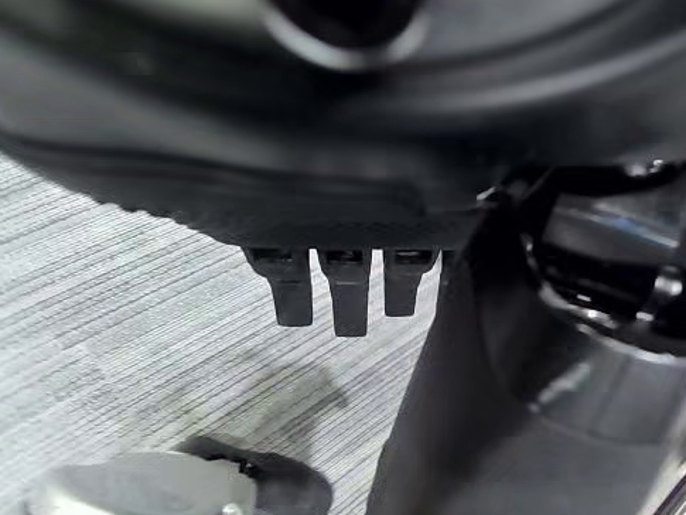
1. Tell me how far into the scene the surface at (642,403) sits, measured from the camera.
5.7 cm
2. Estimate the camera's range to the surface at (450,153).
6.2 cm
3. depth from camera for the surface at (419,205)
7.3 cm
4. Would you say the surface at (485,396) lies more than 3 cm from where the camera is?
Yes
